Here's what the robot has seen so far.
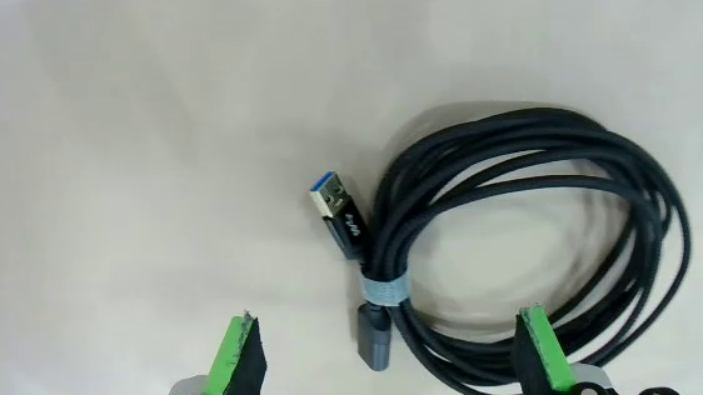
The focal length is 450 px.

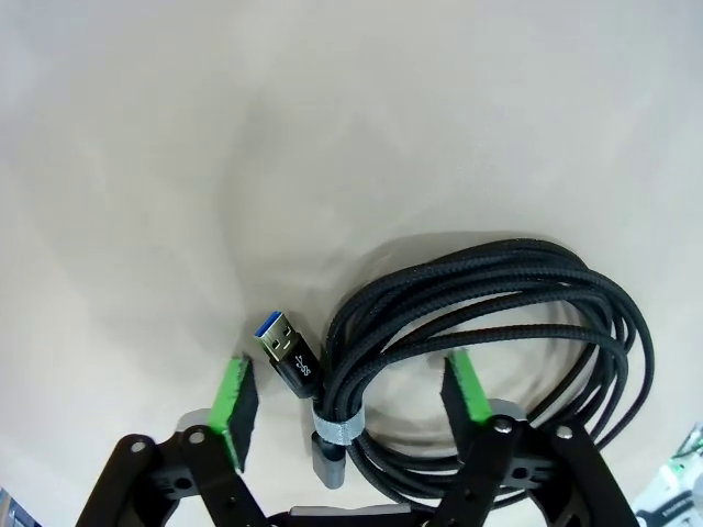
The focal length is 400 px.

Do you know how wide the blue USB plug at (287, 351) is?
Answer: 1.3 centimeters
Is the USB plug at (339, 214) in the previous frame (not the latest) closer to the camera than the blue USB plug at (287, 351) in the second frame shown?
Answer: no
